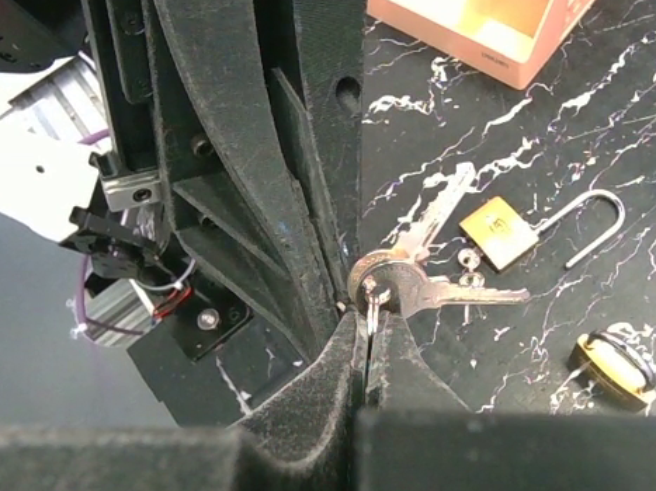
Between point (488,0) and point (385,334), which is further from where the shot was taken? Point (488,0).
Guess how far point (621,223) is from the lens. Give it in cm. About 50.7cm.
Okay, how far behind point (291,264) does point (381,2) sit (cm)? About 48.4cm.
